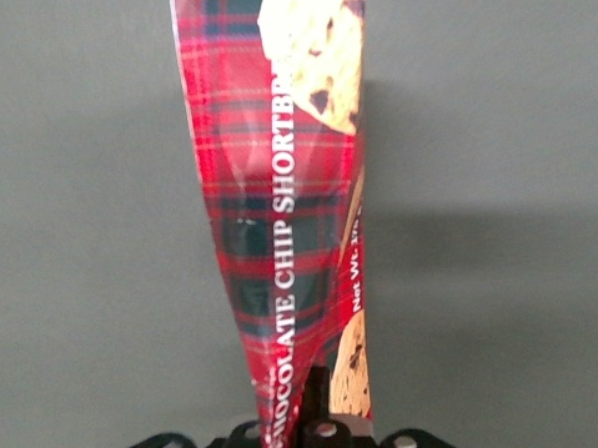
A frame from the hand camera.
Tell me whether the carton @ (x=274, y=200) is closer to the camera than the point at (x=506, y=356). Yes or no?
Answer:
yes
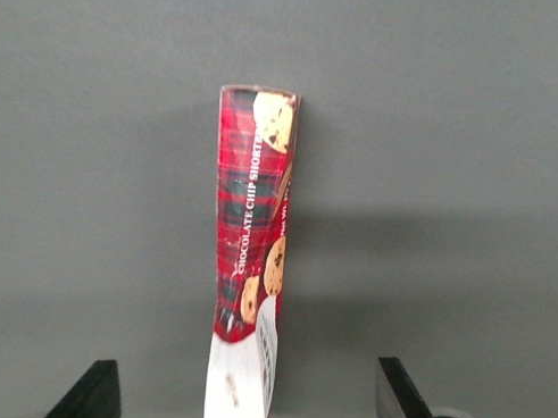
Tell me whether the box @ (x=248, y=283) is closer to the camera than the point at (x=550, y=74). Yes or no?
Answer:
yes
